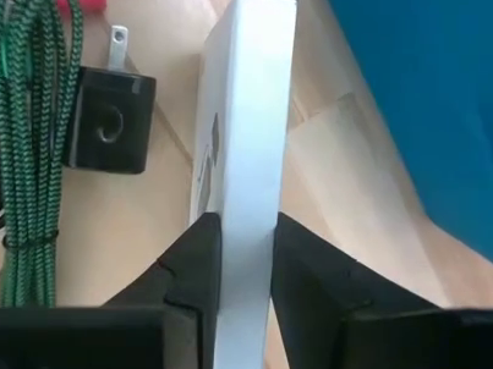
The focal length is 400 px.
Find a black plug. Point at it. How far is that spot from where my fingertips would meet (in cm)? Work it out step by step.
Where the fingertips would meet: pixel (244, 227), depth ≈ 10.9 cm
Black plug: pixel (108, 144), depth ≈ 14.8 cm
Ahead = object depth - fingertip depth = 14.8 - 10.9 = 3.9 cm
Right of the fingertips ≈ -4.7 cm
Down from the fingertips ≈ -2.4 cm
Total distance = √(ahead² + right² + down²) = √(3.9² + (-4.7)² + (-2.4)²) = 6.6 cm
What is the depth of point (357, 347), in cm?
5.6
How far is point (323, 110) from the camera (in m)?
0.199
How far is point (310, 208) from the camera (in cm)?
20.8
